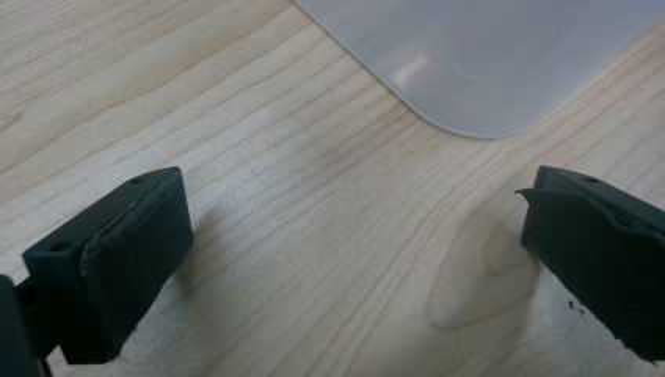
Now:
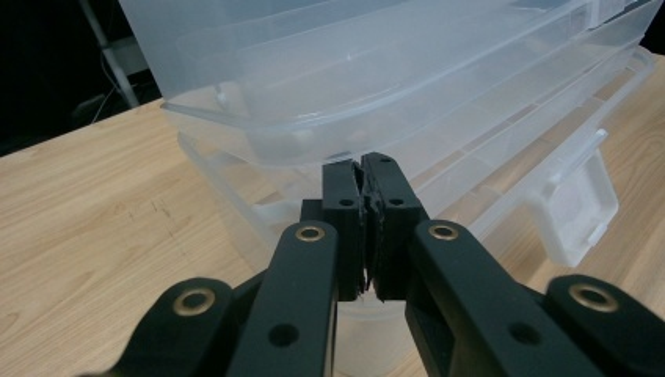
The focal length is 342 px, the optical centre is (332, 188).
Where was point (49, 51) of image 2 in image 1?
out of view
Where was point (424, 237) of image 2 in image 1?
on the gripper
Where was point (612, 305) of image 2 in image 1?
on the gripper
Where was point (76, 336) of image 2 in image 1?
out of view
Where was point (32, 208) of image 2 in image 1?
out of view
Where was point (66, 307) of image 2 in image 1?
out of view
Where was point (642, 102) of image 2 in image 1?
out of view
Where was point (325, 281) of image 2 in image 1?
on the gripper
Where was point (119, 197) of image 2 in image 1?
out of view
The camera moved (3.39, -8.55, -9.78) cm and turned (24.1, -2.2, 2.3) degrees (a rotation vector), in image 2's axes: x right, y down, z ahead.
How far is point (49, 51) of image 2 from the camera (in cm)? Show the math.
In image 1: out of view, so can't triangulate
Estimated depth ≈ 148.5 cm
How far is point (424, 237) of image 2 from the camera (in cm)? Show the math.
In image 1: it moves with the camera, so can't triangulate
Estimated depth ≈ 7.4 cm
